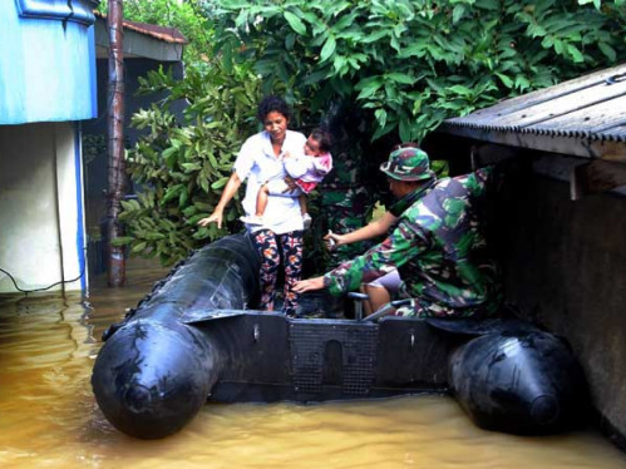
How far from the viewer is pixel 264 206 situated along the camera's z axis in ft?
23.3

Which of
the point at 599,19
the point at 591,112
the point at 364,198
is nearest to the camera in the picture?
the point at 591,112

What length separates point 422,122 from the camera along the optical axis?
6.94m

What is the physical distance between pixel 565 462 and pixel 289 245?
9.76 feet

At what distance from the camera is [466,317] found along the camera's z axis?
5817mm

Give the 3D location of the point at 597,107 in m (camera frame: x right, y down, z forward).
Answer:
(1.52, -0.68, 5.00)

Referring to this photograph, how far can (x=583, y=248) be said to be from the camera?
17.9 feet

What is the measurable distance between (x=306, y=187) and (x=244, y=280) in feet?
2.91

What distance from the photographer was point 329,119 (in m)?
8.32

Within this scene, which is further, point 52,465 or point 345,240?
point 345,240

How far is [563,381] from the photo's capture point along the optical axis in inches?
197

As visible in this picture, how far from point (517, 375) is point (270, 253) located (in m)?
2.58

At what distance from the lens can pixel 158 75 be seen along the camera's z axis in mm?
9840

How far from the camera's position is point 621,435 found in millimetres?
4793

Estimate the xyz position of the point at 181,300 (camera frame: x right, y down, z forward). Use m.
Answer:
(-0.83, 0.41, 5.85)

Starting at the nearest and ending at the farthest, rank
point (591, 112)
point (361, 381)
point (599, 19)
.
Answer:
point (591, 112), point (361, 381), point (599, 19)

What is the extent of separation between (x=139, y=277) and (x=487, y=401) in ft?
23.6

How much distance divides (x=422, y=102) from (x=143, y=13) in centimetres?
1098

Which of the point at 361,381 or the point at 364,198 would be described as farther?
the point at 364,198

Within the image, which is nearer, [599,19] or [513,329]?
[513,329]

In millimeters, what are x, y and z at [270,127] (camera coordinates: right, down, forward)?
(-323, -811, 7067)

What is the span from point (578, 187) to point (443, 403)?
1.73 m

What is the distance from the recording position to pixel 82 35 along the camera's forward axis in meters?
8.79
